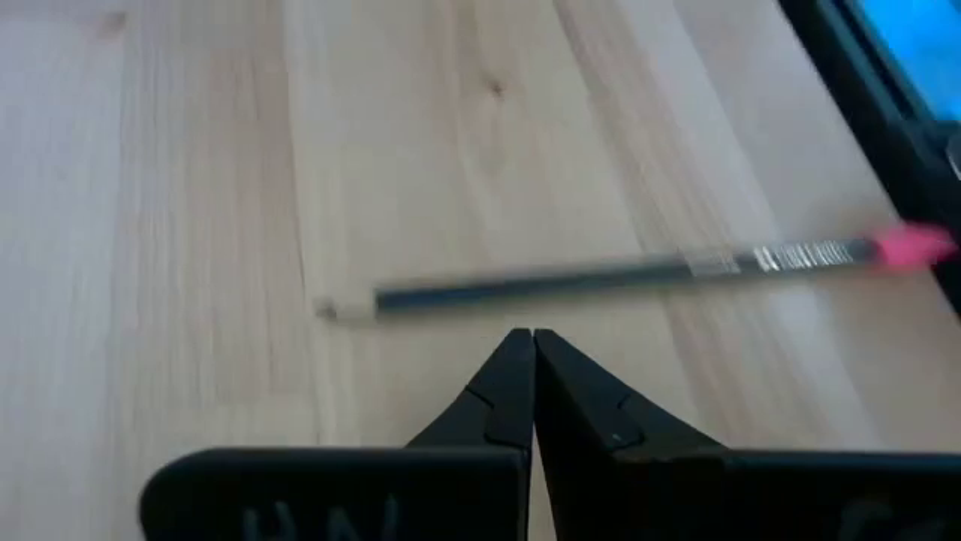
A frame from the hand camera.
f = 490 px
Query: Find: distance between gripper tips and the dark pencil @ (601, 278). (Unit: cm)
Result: The dark pencil @ (601, 278) lies roughly 4 cm from the fingertips.
